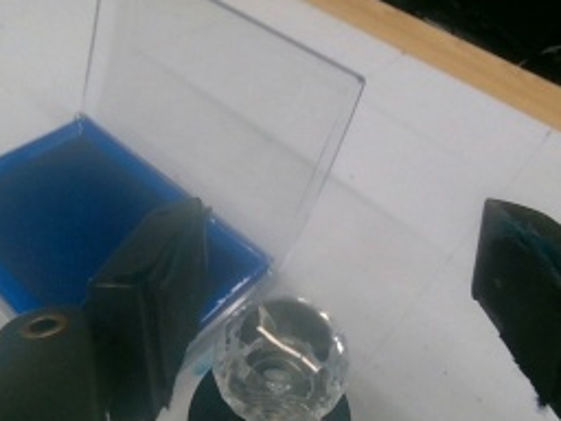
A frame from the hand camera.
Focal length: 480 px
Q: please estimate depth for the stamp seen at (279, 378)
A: about 115 millimeters
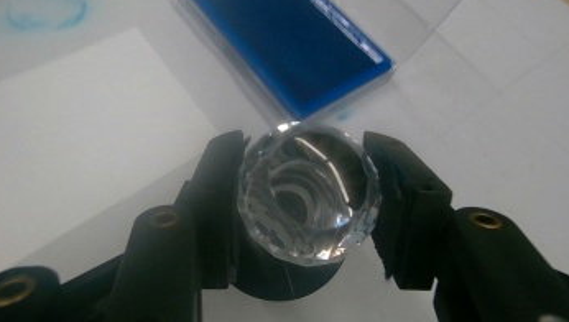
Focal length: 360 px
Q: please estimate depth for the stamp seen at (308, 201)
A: about 92 millimeters
